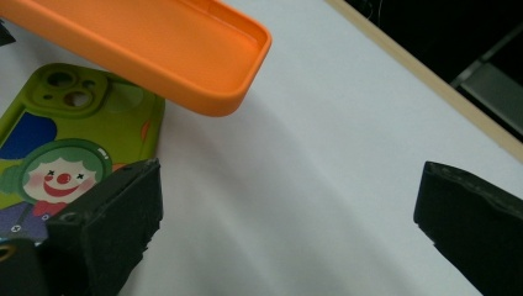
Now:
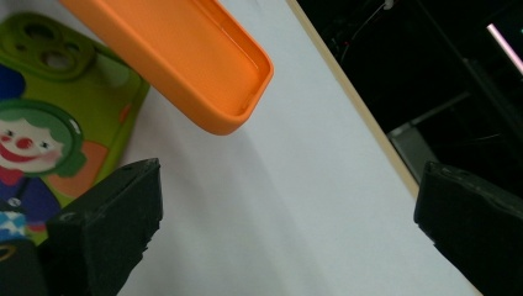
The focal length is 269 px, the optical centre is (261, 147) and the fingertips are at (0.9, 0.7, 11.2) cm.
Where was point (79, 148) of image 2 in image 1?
[110, 172]
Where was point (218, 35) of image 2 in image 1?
[208, 22]
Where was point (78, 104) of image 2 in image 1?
[102, 132]
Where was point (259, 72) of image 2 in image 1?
[258, 44]
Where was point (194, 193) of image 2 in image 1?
[233, 186]
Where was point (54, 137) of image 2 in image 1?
[87, 167]
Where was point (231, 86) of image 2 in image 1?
[225, 67]
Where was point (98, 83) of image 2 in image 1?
[116, 109]
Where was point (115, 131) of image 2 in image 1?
[139, 149]
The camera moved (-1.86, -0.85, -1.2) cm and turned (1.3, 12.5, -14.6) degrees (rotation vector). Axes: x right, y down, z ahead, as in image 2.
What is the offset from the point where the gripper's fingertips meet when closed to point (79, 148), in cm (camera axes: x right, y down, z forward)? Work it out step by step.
Same point in image 1: (110, 172)
Lens distortion: small
With the camera's turn undone = (110, 172) rotated by (-1.3, -12.5, 14.6) degrees = (18, 129)
Disparity in x = 18 - 79 = -61 px
Pixels from centre = 18 - 261 = -243 px
Depth = (focal length × move right - pixels from centre × move ahead) / disparity = (269 × (-1.86) - (-243) × (-1.2)) / (-61) = (-500.34 - 291.6) / (-61) = -791.94 / (-61) = 13.0 cm
Right of the camera = (x - centre x) × depth / focal length = (79 - 261) × 13.0 / 269 = -8.8 cm
Down from the camera = (y - centre y) × depth / focal length = (148 - 147) × 13.0 / 269 = 0.0 cm
From the fingertips = (right, down, depth) - fingertips = (-8.8, 0.0, 13.0) - (0.9, 0.7, 11.2) = (-9.7, -0.7, 1.8) cm
Between the fingers? no
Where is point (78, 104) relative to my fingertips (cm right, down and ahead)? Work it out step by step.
Same point in image 1: (102, 132)
Lens distortion: small
With the camera's turn undone = (102, 132) rotated by (-1.3, -12.5, 14.6) degrees = (21, 81)
Disparity in x = 21 - 78 = -57 px
Pixels from centre = 21 - 261 = -240 px
Depth = (focal length × move right - pixels from centre × move ahead) / disparity = (269 × (-1.86) - (-240) × (-1.2)) / (-57) = (-500.34 - 288) / (-57) = -788.34 / (-57) = 13.8 cm
Right of the camera = (x - centre x) × depth / focal length = (78 - 261) × 13.8 / 269 = -9.4 cm
Down from the camera = (y - centre y) × depth / focal length = (104 - 147) × 13.8 / 269 = -2.2 cm
From the fingertips = (right, down, depth) - fingertips = (-9.4, -2.2, 13.8) - (0.9, 0.7, 11.2) = (-10.3, -2.9, 2.6) cm
Between the fingers? no
